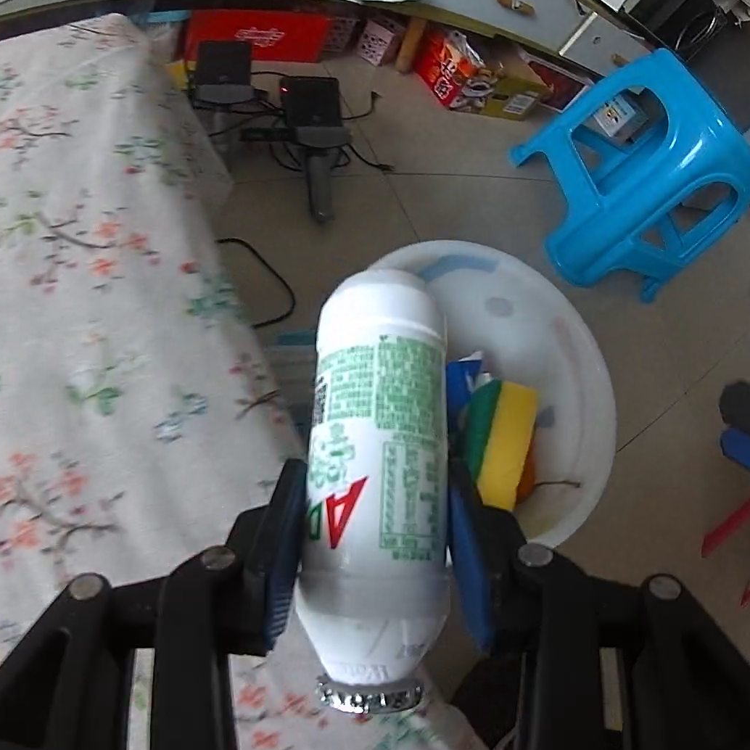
Give your best guess for how wide the white plastic drink bottle is.
1.3 in.
Please report the distance between the lens and the blue stool.
26.7 in.
Camera-to-white plastic drink bottle range?
3.4 in.
camera to the yellow rectangular foam sponge at <513, 424> distance pls
9.6 in.
